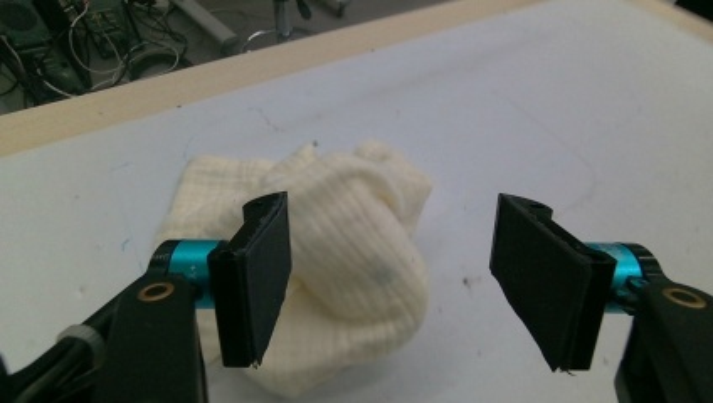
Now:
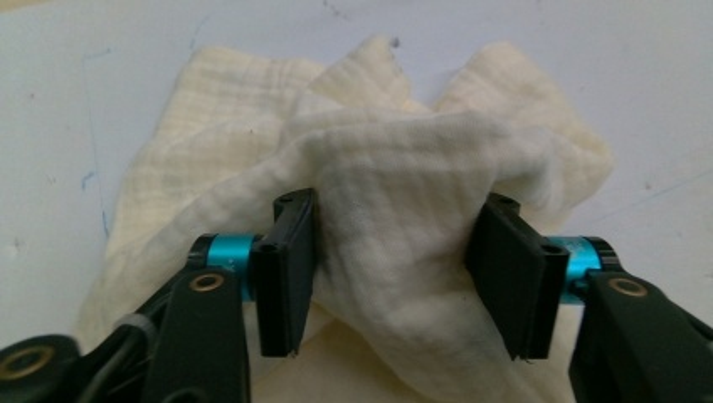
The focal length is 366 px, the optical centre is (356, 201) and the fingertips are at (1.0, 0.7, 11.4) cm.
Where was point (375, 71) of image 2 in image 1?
[305, 162]
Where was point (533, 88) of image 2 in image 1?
[386, 156]
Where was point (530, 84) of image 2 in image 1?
[385, 155]
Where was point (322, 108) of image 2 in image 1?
[278, 177]
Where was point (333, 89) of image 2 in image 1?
[283, 171]
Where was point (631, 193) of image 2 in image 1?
[456, 212]
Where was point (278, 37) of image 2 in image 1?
[242, 147]
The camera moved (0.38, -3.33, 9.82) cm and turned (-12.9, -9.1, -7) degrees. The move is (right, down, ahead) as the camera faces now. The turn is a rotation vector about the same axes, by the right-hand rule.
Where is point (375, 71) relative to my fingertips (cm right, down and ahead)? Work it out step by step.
Match in image 1: (305, 162)
Lens distortion: small
Corrected for the turn = (305, 162) rotated by (12.9, 9.1, 7) degrees = (373, 73)
Parallax in x = 373 - 375 = -2 px, too small to triangulate
Depth by eye ≈ 15.1 cm
Right of the camera = (x - centre x) · depth / focal length = (375 - 356) · 15.1 / 366 = 0.8 cm
Down from the camera = (y - centre y) · depth / focal length = (71 - 201) · 15.1 / 366 = -5.4 cm
From the fingertips = (right, down, depth) - fingertips = (0.8, -5.4, 15.1) - (1.0, 0.7, 11.4) = (-0.2, -6.1, 3.7) cm
Between the fingers? no
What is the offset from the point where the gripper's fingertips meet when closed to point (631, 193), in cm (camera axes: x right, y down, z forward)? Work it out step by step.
Match in image 1: (456, 212)
Lens distortion: small
Corrected for the turn = (456, 212) rotated by (12.9, 9.1, 7) degrees = (527, 144)
Parallax in x = 527 - 631 = -104 px
Pixels from centre = 527 - 356 = 171 px
Depth = (focal length · move right - pixels from centre · move ahead) / parallax = (366 · 0.38 - 171 · 9.82) / (-104) = (139.08 - 1679.22) / (-104) = -1540.14 / (-104) = 14.8 cm
Right of the camera = (x - centre x) · depth / focal length = (631 - 356) · 14.8 / 366 = 11.1 cm
Down from the camera = (y - centre y) · depth / focal length = (193 - 201) · 14.8 / 366 = -0.3 cm
From the fingertips = (right, down, depth) - fingertips = (11.1, -0.3, 14.8) - (1.0, 0.7, 11.4) = (10.1, -1.0, 3.4) cm
Between the fingers? no
